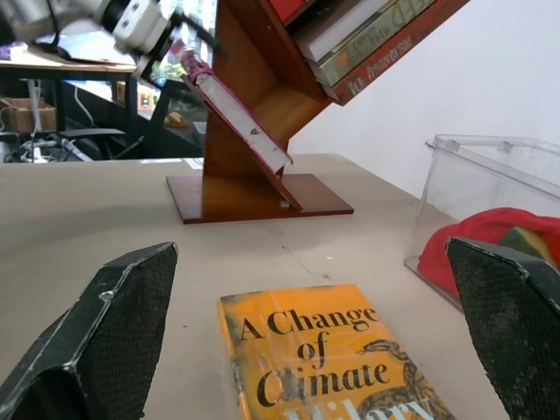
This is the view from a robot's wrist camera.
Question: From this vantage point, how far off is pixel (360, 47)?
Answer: 49.5 centimeters

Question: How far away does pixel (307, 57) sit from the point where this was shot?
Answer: 51.0 centimeters

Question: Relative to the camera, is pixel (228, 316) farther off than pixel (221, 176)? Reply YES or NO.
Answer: NO

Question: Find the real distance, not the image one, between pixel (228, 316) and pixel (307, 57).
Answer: 35.9 centimeters

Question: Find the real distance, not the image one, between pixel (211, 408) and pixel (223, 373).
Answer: 3.3 centimeters

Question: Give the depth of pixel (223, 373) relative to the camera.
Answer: 31.8 centimeters

